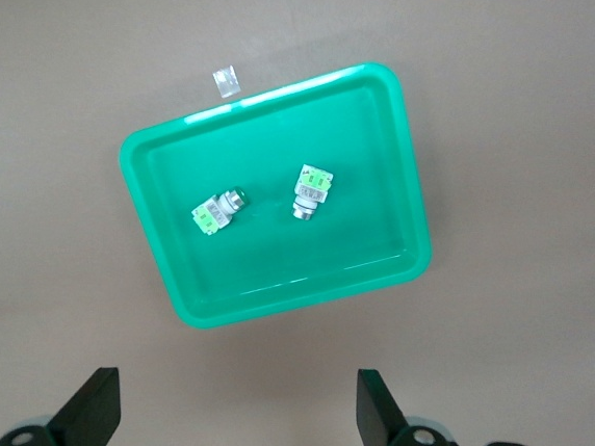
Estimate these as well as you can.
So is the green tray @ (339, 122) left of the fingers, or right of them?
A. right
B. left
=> A. right
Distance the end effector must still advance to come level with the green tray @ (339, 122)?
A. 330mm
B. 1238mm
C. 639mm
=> A. 330mm
